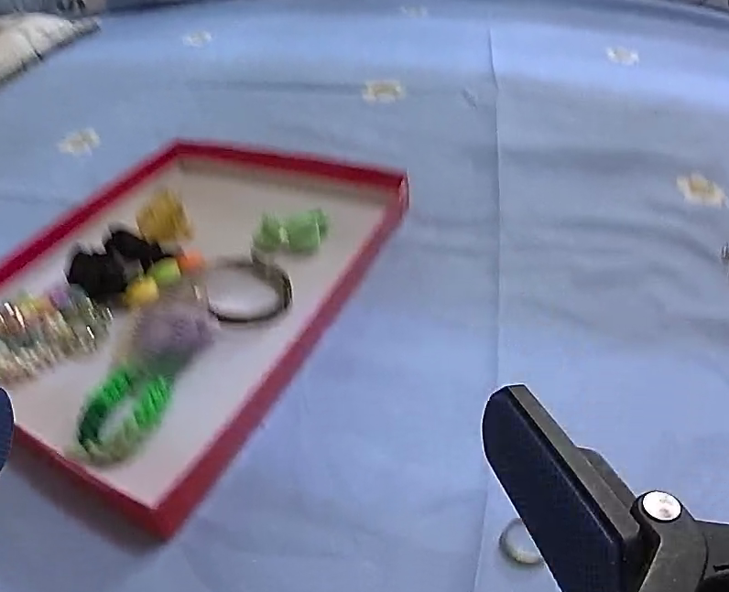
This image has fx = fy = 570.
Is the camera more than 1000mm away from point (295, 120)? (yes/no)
no
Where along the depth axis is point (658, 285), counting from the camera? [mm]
I'd say 333mm.
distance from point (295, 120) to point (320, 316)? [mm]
It's about 288mm.
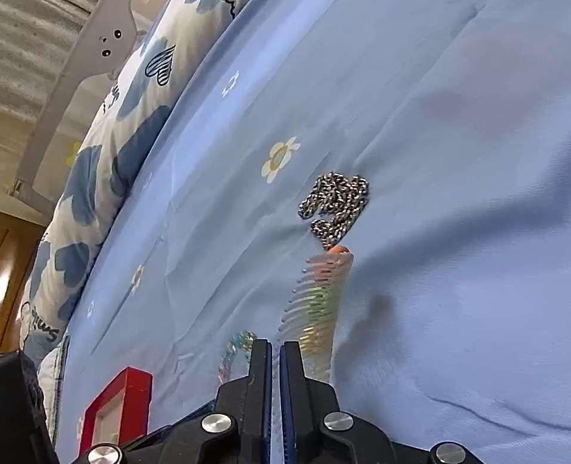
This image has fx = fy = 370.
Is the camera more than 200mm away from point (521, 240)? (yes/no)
no
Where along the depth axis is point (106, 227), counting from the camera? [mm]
I'd say 914mm.
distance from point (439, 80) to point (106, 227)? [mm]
It's about 929mm.
